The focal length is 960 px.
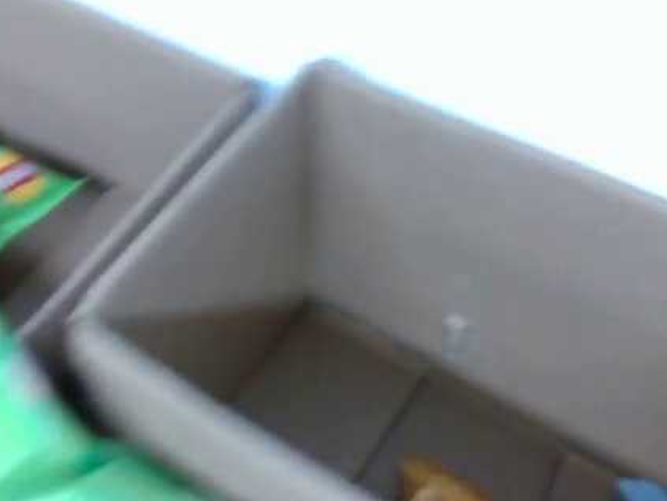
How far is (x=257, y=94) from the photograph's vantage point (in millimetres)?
490

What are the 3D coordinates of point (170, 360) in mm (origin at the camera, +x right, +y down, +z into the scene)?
(-77, 52, 449)

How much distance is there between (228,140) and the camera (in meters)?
0.455

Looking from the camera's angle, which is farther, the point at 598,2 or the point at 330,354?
the point at 330,354

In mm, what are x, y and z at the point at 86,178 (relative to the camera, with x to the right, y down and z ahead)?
(-157, -46, 608)

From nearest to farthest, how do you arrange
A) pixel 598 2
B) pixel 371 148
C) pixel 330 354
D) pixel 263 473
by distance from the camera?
pixel 263 473
pixel 598 2
pixel 371 148
pixel 330 354

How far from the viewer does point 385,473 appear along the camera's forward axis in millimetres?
512

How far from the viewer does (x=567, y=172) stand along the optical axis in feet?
1.384

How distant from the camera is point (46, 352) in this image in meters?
0.403

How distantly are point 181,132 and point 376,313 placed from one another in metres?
0.152

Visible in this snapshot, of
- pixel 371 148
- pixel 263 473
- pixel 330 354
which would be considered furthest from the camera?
pixel 330 354

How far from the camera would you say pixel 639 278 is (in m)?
0.436

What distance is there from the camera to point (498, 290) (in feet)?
1.607

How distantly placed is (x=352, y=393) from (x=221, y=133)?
170mm

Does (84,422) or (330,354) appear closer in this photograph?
(84,422)

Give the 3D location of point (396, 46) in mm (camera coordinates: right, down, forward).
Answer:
(30, -98, 474)

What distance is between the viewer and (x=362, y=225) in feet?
1.681

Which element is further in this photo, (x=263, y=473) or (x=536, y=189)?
(x=536, y=189)

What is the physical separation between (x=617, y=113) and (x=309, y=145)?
144 mm

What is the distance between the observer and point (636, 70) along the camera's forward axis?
424mm

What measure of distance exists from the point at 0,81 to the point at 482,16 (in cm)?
30.6

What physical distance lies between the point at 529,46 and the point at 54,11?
251 mm

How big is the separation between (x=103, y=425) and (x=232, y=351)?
0.108m
